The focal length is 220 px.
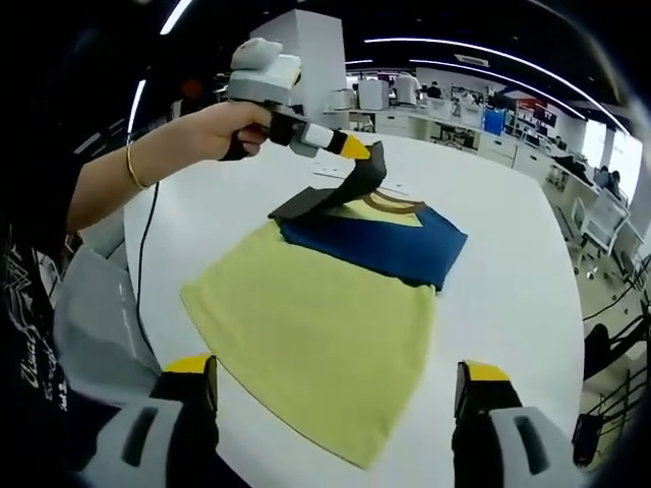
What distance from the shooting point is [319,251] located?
1.122ft

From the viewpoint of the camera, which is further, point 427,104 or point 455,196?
point 427,104

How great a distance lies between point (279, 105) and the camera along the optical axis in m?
0.157

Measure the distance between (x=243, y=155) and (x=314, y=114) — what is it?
9.278 ft

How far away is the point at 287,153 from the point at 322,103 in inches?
89.86

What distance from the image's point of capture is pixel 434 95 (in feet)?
12.987

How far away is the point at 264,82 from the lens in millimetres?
137

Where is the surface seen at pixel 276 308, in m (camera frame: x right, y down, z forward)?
(-0.076, 0.062, 0.272)

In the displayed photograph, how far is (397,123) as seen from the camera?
1.890 metres

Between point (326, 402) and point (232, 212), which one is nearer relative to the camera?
point (326, 402)

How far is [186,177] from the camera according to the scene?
33.01 inches

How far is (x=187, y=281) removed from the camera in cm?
32.1

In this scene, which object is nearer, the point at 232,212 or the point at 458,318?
the point at 458,318

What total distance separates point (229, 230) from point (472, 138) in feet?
15.524

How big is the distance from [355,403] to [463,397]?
14.3 cm

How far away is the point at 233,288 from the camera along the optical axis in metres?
0.302

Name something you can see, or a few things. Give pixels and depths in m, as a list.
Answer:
- white worktop (509,295): 0.244 m

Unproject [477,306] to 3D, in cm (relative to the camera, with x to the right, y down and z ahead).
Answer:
(19.7, 6.2, 24.2)
